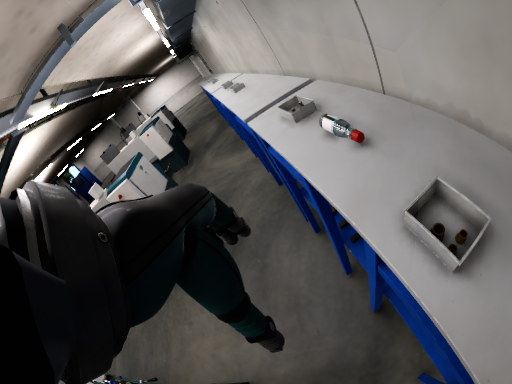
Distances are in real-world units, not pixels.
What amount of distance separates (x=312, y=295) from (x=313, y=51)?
163.2cm

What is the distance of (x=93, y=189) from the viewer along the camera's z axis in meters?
1.711

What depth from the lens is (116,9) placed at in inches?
41.99

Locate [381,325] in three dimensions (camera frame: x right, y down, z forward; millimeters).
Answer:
(820, 872, 974)

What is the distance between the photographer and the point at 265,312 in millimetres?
1463

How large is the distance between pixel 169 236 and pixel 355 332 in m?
1.502

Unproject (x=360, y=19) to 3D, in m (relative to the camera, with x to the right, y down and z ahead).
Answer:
(0.392, -0.648, 0.511)

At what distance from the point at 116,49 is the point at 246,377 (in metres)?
4.115

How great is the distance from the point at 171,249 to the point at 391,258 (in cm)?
40.1

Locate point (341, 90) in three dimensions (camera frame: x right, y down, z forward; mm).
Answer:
(402, -477, 832)

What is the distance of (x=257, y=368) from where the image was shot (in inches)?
45.26

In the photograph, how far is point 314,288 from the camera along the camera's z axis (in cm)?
141.1

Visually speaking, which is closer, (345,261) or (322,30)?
(322,30)

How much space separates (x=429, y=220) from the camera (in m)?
0.315

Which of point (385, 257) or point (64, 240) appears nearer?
point (64, 240)

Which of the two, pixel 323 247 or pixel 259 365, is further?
pixel 323 247

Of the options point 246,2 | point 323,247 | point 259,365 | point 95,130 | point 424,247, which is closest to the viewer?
point 424,247

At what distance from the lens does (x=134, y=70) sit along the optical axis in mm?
4222

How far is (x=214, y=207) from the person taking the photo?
128 mm

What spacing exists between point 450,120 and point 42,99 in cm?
331.6

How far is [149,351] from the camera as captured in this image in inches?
63.65

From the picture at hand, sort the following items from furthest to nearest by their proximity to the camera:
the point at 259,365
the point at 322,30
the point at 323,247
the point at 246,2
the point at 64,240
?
the point at 323,247
the point at 259,365
the point at 246,2
the point at 322,30
the point at 64,240

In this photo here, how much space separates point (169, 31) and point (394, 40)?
326.9 centimetres
